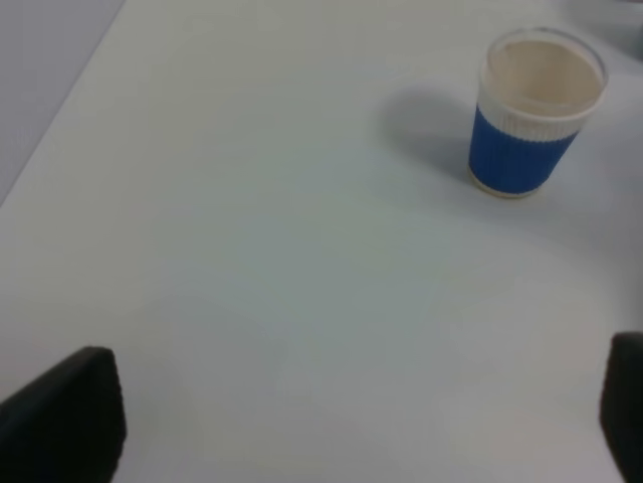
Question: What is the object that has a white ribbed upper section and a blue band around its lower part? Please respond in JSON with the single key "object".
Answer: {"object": "cup"}

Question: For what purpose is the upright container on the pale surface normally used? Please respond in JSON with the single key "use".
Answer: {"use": "holding beverages for drinking"}

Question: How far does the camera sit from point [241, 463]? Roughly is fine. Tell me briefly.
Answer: It's roughly 12 inches from the lens.

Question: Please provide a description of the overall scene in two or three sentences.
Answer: A cup with a white upper part and a blue band stands upright on a pale, smooth surface, towards the upper right of the view. Most of the surface is otherwise bare, and a small part of another dark item is visible at the upper right edge. Two dark gripper fingers appear in the lower left and lower right corners.

